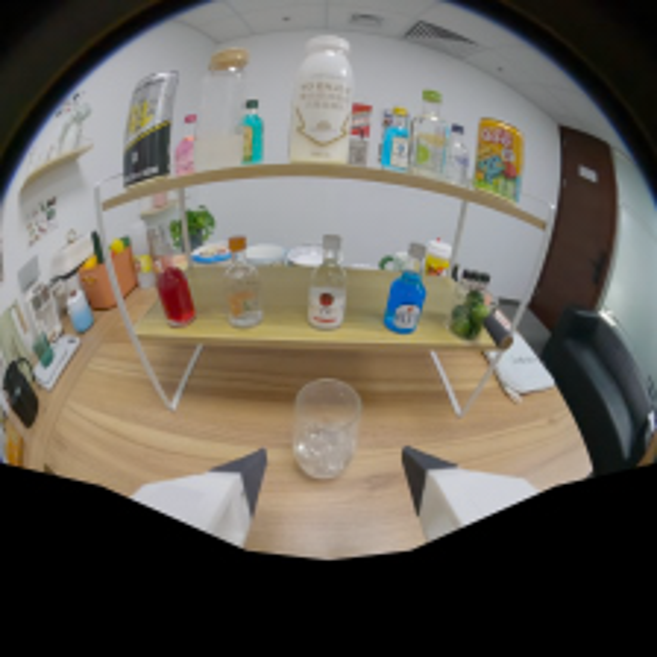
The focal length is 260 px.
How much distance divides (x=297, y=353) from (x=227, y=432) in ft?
0.667

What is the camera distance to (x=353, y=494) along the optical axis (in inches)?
10.74

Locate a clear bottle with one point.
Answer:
[241, 291]

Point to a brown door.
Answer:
[579, 221]

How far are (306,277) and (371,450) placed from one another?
27.1cm

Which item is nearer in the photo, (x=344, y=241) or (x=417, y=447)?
(x=417, y=447)

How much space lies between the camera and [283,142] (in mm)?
1508

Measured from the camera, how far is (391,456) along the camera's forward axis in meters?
0.319

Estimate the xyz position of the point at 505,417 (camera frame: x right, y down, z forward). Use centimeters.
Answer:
(32.3, 16.0, 36.3)

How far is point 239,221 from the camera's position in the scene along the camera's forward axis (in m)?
1.879

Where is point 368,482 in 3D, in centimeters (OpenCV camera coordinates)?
(5.1, 19.6, 28.6)

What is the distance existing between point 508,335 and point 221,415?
393 mm

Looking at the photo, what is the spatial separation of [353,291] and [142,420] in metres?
0.396

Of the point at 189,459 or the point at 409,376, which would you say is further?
the point at 409,376

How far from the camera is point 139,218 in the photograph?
3.331 ft

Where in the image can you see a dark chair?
(608, 388)

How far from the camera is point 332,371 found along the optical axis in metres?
0.449

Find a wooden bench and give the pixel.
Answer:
(177, 426)

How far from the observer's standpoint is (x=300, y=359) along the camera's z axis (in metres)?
0.469

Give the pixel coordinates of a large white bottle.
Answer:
(321, 104)

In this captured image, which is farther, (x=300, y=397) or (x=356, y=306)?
(x=356, y=306)

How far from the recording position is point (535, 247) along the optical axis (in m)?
1.992

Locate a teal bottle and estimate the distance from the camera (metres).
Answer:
(253, 133), 0.235 metres
